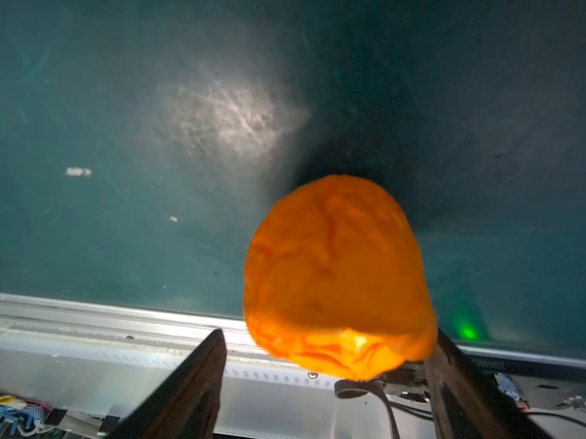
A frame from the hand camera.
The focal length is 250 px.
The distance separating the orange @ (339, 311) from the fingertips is 4.0 cm.
